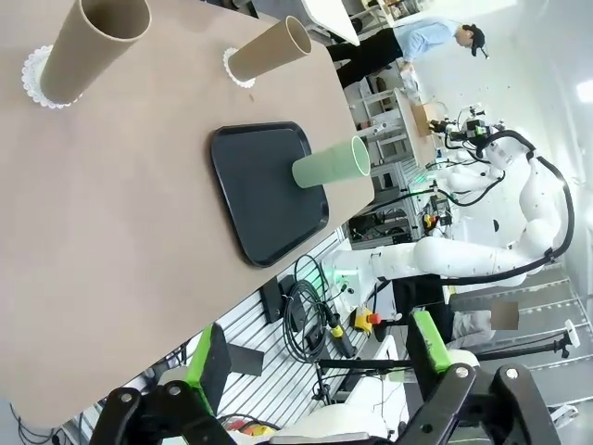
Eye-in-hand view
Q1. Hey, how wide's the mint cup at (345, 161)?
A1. about 7.2 cm

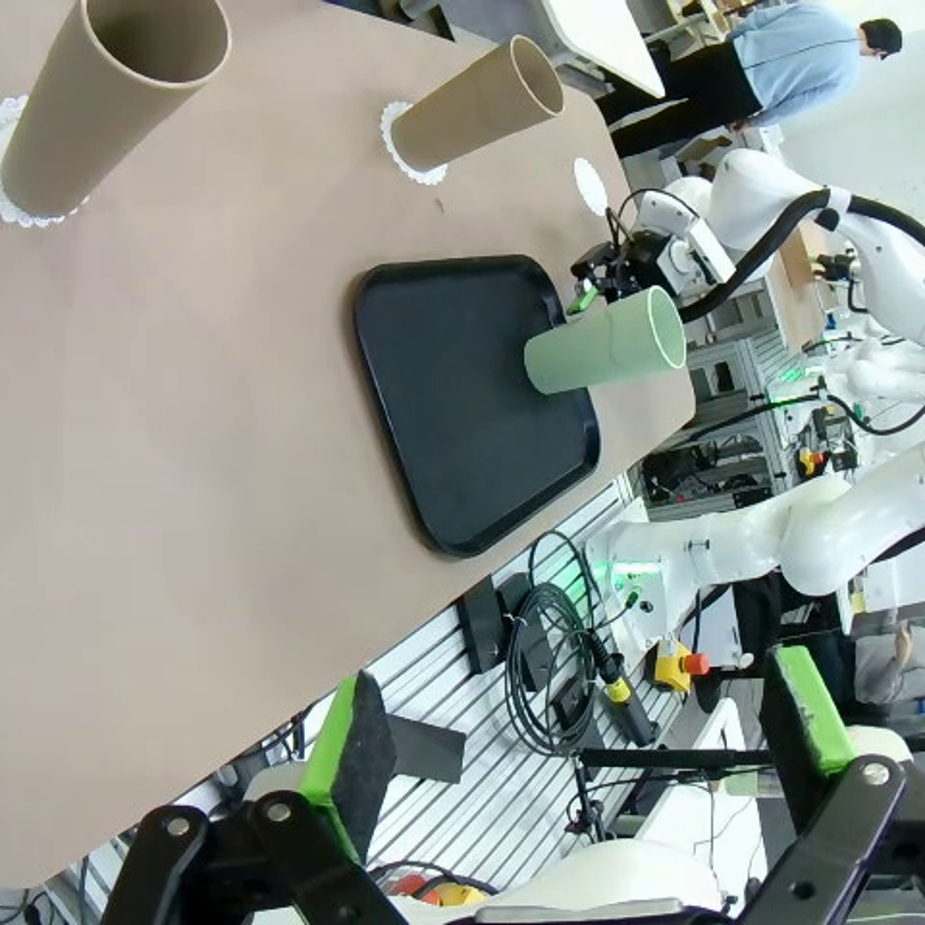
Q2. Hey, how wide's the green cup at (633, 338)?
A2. about 7.8 cm

